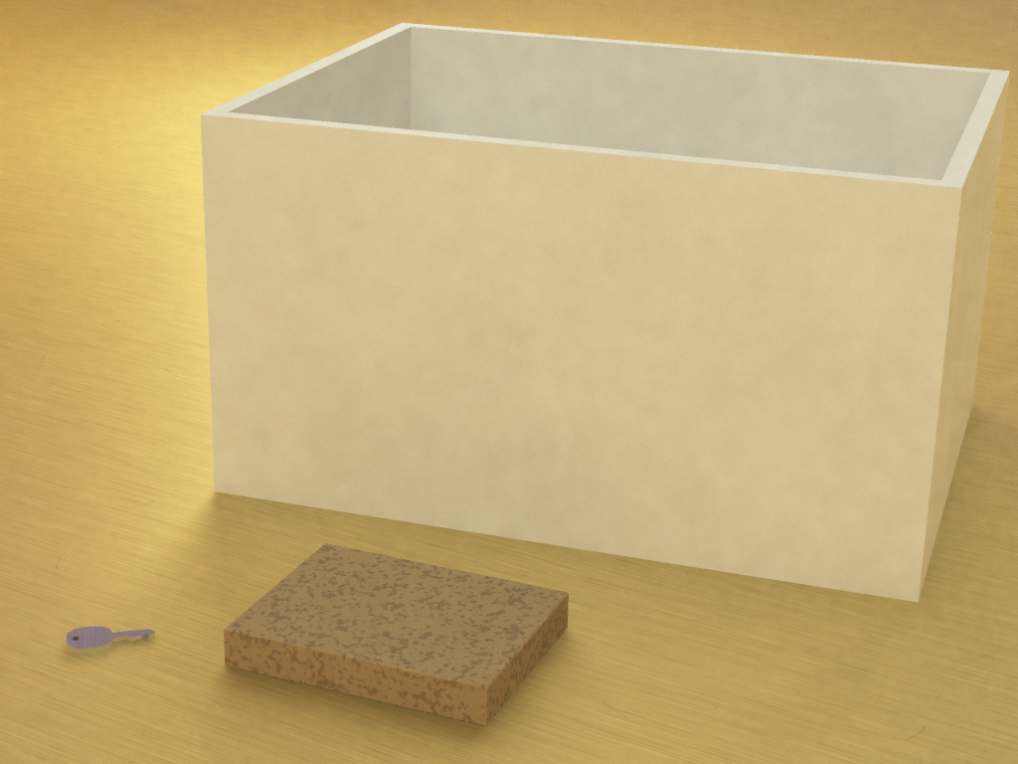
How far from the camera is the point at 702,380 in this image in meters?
0.988

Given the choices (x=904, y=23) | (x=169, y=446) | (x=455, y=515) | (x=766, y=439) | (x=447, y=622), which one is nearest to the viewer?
(x=447, y=622)

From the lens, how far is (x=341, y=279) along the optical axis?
1.033m

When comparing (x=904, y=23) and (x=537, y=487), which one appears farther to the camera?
(x=904, y=23)

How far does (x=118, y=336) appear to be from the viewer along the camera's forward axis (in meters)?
1.350

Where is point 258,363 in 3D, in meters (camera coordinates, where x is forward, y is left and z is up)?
(1.067, 0.139, 0.010)

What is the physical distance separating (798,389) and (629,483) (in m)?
0.108

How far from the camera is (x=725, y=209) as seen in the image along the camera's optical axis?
954mm

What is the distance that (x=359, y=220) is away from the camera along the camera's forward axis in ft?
3.342

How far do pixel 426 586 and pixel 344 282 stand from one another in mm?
182

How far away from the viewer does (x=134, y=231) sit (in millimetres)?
1595

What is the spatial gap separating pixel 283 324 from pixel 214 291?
0.144 ft

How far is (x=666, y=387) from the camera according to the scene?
0.996 meters

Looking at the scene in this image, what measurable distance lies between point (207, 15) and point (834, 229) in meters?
1.749

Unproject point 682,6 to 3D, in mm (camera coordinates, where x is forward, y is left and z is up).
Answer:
(2686, -242, 525)

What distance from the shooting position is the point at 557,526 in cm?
104.3

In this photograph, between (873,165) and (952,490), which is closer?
(952,490)
